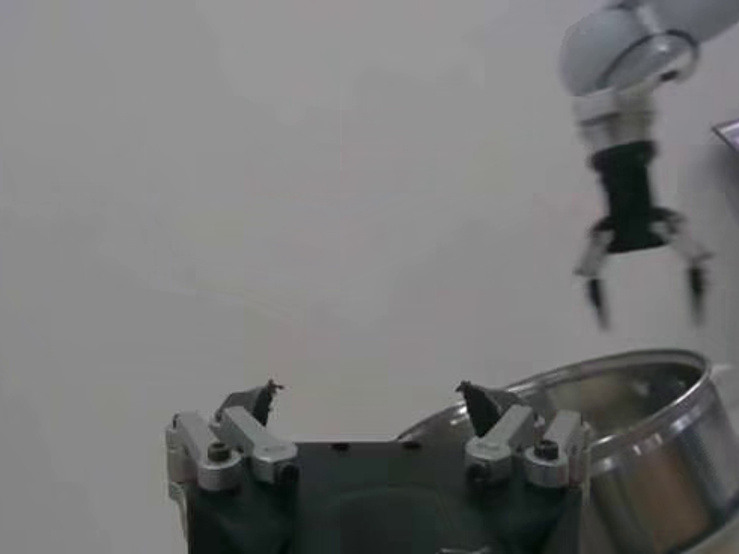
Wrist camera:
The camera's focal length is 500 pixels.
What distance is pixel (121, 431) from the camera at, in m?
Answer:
0.640
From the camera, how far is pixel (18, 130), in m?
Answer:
0.651
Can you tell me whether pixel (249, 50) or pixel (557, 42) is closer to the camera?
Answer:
pixel (249, 50)
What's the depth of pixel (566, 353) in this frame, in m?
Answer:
0.818
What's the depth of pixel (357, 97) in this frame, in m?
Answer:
0.791
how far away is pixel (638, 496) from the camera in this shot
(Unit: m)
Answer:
0.288
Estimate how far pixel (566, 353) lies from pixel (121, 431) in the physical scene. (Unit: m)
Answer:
0.679
